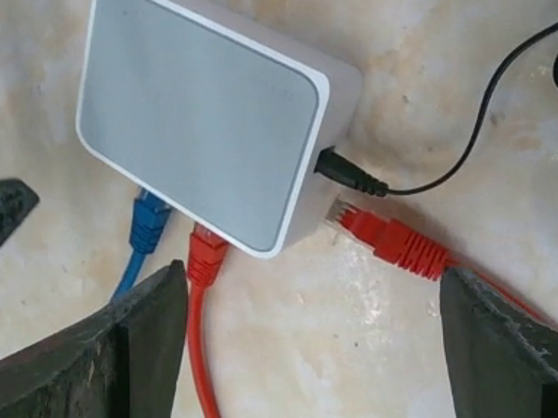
Query: what is distance of pixel 194,85 to the camera
Use mm. No need to be exact.
Result: I'd say 215 millimetres.
Query: Need depth of pixel 209,395 from the camera. Use mm. No need to be exact.
Result: Roughly 282 millimetres from the viewpoint.
Query: What distance separates pixel 379,118 from the camera? Use mm. No need to be exact.
Result: Pixel 379,118 sits about 203 millimetres away.
